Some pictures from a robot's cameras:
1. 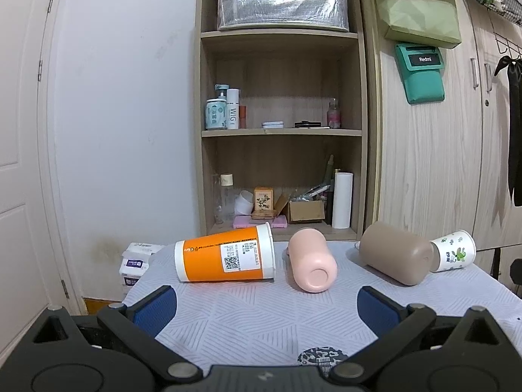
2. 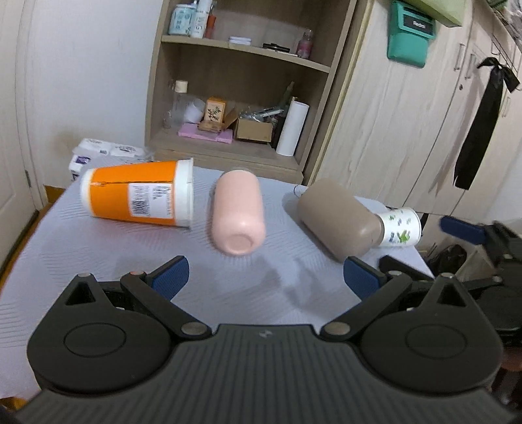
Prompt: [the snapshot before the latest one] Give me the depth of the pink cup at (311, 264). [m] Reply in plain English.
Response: 0.359m, roughly.

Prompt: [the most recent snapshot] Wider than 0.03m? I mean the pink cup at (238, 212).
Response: Yep

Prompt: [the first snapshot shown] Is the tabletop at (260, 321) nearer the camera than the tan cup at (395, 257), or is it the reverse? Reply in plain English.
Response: The tabletop is closest.

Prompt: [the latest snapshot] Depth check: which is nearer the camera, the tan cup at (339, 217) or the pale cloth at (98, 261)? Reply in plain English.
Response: That's the pale cloth.

